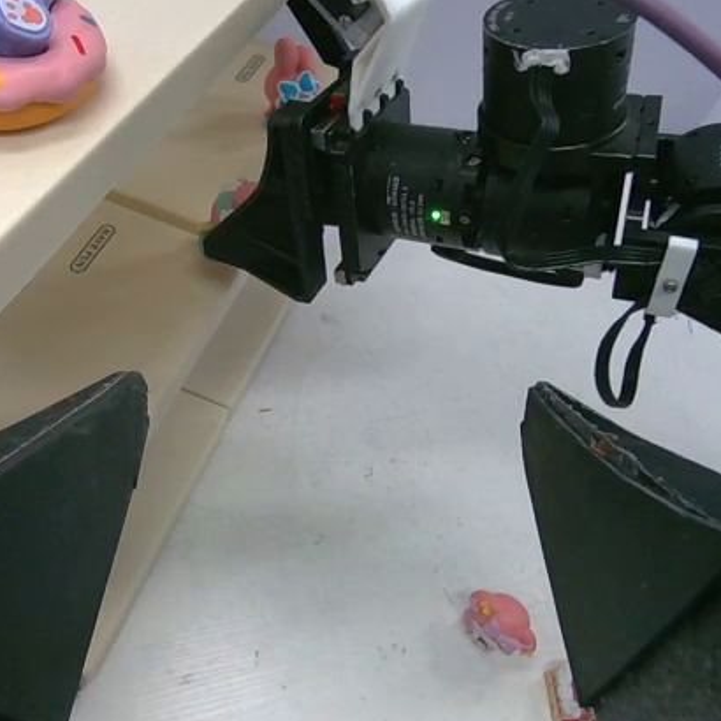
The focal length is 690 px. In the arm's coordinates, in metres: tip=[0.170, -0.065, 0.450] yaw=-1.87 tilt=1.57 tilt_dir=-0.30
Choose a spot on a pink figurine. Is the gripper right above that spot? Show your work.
Pink figurine: pixel (496, 621)
Going straight down, the gripper lands at: (215, 718)
Gap right in the image: about 0.197 m
Gap up in the image: about 0.065 m
Image right, in the arm's axes = (cos(yaw), sin(yaw)) = (cos(-1.87), sin(-1.87)) = (-0.295, -0.956)
Image up, in the arm's axes = (-sin(yaw), cos(yaw)) = (0.956, -0.295)
Move = gap right * image right + gap up * image up = 0.197 * (-0.295, -0.956) + 0.065 * (0.956, -0.295) = (0.004, -0.208) m
Goal = tip + move = (0.170, -0.065) + (0.004, -0.208) = (0.174, -0.273) m
Length of the move = sqrt(0.004^2 + (-0.208)^2) = 0.208 m
Lined up (within 0.02 m)? 0.208 >= 0.02, so no
